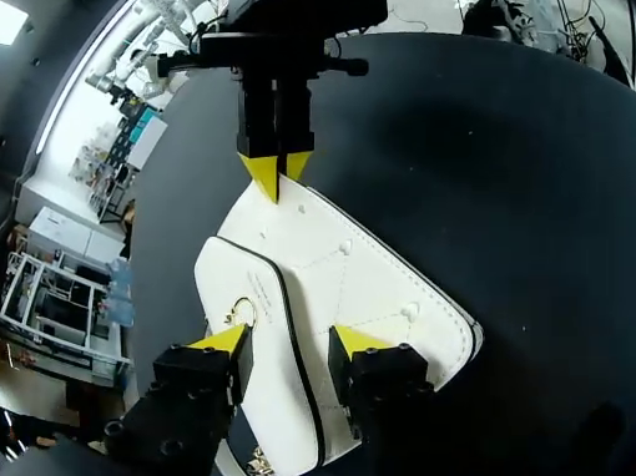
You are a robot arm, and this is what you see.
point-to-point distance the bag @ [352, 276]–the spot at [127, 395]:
3.74 meters
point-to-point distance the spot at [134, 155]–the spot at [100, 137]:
4.30 meters
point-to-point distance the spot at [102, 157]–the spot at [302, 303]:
5.94 meters
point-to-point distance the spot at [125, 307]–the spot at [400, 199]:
3.41 meters
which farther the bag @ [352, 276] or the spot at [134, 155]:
the spot at [134, 155]
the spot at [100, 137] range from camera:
3.65 meters
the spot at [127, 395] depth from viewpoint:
2.24 meters
